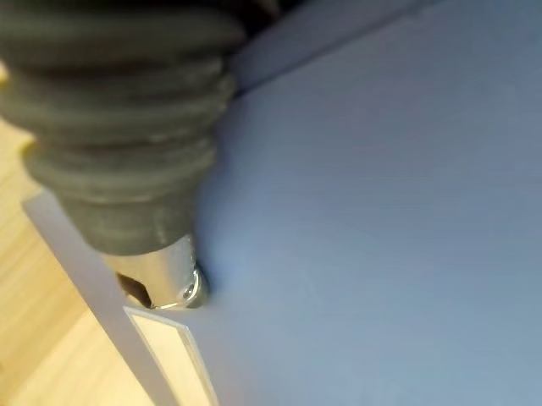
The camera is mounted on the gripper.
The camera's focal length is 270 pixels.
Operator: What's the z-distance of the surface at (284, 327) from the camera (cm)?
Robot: It's roughly 8.8 centimetres from the lens.
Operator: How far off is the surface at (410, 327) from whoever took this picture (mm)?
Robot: I'd say 68 millimetres.
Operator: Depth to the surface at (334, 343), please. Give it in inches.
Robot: The surface at (334, 343) sits about 3.2 inches away.
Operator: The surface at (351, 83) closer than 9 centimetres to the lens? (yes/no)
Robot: Yes
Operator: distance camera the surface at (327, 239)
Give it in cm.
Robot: About 6.6 centimetres.
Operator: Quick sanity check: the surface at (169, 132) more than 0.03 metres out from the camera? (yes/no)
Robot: Yes
